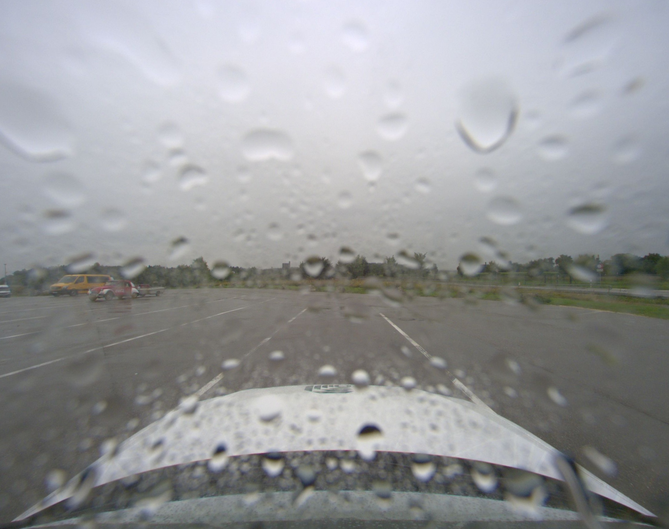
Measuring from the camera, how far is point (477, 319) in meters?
9.93

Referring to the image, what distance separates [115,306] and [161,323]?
14789mm

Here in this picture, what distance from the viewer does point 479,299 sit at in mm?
17318

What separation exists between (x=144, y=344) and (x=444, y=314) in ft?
33.4

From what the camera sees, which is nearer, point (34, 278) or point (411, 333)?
point (411, 333)

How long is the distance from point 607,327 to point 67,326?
16.1 meters

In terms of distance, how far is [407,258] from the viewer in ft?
240

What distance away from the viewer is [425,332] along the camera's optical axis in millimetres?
7826

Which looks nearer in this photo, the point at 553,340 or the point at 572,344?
the point at 572,344

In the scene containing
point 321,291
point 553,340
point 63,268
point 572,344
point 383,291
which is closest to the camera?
point 572,344

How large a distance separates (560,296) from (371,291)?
1322cm

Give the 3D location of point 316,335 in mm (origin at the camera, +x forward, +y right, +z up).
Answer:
(7664, -496, -1890)

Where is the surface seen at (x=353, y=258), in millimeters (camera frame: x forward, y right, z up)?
(62920, 4043, 1256)

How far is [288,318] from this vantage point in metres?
11.2

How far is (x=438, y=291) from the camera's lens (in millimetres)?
22407

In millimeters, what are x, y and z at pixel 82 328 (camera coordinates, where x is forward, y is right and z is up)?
(8783, -8093, -2012)

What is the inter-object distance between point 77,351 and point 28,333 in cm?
378

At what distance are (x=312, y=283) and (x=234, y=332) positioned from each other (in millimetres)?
27488

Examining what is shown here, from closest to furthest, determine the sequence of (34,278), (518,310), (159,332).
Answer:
(159,332) < (518,310) < (34,278)

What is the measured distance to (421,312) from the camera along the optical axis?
12.5 meters

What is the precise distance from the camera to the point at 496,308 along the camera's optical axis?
13.0 m

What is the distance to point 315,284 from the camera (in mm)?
34754

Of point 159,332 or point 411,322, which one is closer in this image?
point 159,332
